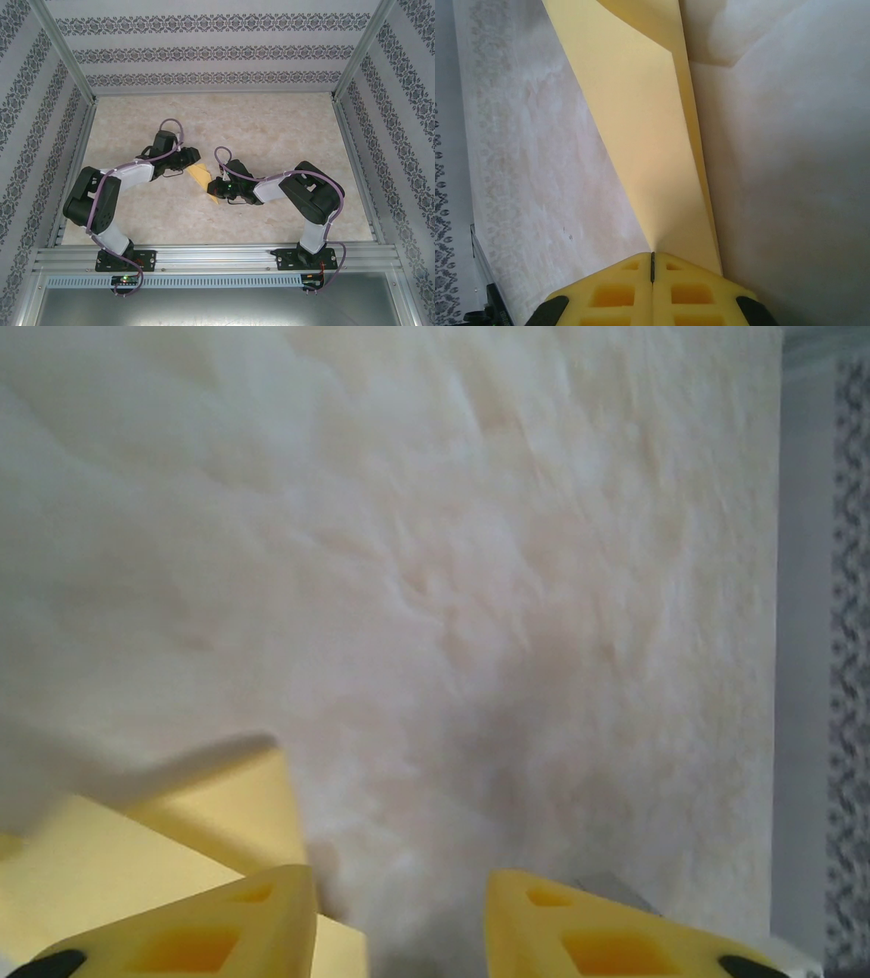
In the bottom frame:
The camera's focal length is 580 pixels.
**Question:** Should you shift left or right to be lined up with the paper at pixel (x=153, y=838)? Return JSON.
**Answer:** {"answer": "left"}

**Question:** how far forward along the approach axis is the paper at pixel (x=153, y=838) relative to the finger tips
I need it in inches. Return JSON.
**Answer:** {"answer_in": 1.5}

